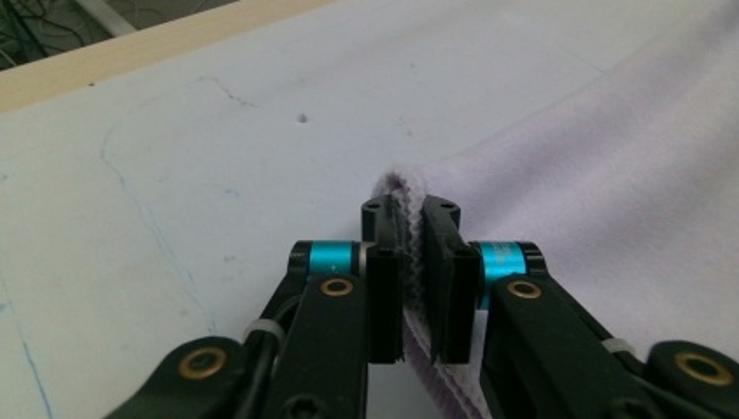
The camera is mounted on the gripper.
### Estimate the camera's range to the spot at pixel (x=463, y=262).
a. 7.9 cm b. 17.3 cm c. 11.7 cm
a.

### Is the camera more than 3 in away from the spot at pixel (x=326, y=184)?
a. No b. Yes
b.

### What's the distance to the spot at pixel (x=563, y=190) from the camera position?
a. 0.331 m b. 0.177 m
b.

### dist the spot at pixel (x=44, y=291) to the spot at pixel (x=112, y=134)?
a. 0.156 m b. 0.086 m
b.

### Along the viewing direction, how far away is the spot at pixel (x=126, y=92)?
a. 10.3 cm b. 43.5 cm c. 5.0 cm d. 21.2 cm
d.

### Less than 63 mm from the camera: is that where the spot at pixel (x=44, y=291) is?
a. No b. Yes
a.

